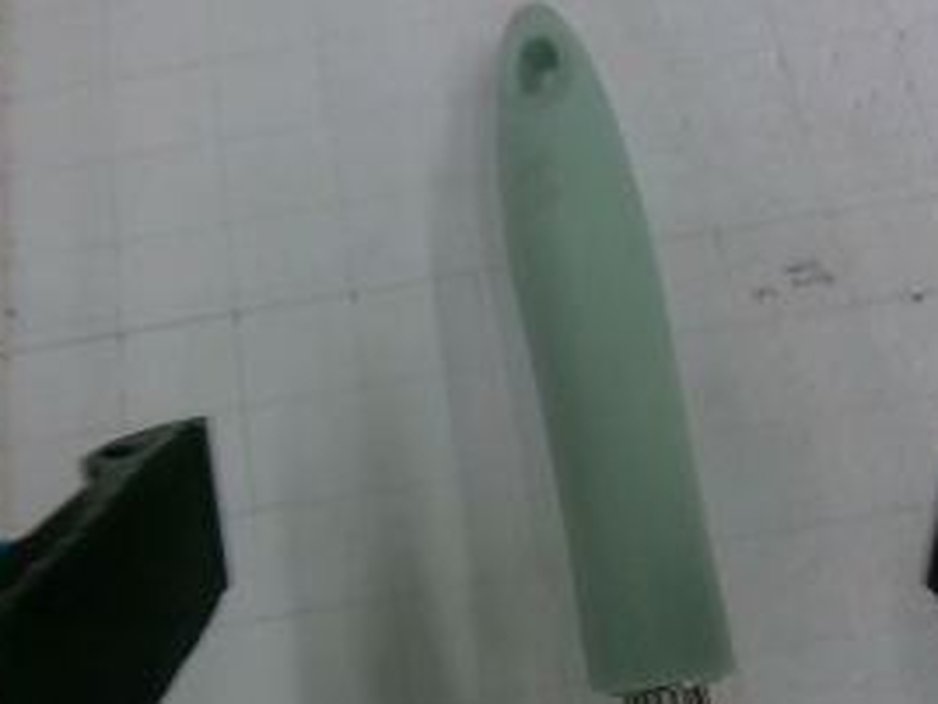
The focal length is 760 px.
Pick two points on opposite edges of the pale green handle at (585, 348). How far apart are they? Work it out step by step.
Physical span ≈ 2.3 cm
Edge pixels: (532, 359), (670, 333)
Span in the image = √((670 - 532)² + (359 - 333)²) = 140 px
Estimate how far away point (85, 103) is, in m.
0.161
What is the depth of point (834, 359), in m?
0.142
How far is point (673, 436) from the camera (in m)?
0.120
